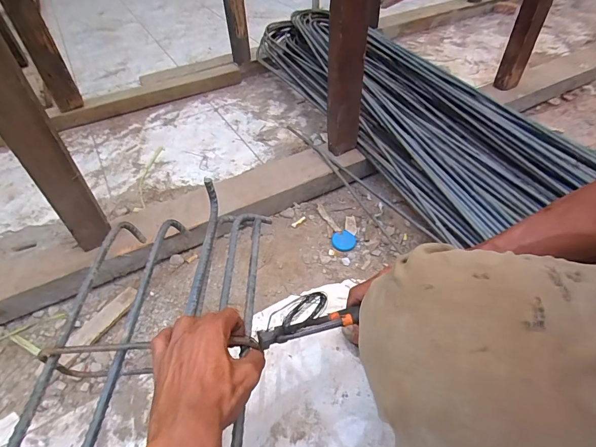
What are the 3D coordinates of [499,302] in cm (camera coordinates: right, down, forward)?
(9.1, 3.6, 15.6)

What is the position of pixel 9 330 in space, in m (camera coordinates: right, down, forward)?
(-0.543, 0.202, 0.653)

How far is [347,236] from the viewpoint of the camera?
2.549 feet

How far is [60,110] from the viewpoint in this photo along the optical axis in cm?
104.9

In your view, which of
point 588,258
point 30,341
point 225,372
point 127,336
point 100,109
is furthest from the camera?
point 100,109

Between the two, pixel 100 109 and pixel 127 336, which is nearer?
pixel 127 336

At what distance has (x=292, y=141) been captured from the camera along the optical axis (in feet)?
3.338

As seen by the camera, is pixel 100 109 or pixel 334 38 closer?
pixel 334 38

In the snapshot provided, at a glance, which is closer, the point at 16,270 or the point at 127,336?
the point at 127,336

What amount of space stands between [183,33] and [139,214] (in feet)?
3.870

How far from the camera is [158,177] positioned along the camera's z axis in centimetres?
93.0

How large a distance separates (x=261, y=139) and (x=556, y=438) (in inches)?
38.70

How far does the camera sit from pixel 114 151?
1017mm

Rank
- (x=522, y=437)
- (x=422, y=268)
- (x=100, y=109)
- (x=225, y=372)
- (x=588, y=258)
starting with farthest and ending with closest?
(x=100, y=109)
(x=588, y=258)
(x=225, y=372)
(x=422, y=268)
(x=522, y=437)

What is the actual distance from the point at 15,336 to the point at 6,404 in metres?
0.126

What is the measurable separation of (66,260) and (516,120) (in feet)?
3.555

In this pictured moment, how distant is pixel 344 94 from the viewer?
773mm

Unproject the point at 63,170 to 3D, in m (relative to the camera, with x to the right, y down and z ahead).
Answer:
(-0.383, -0.087, 0.565)

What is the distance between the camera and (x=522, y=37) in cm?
97.3

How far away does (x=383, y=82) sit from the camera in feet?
3.325

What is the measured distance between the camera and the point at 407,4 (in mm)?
1888

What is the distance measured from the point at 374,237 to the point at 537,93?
801 millimetres

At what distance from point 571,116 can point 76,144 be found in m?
1.518
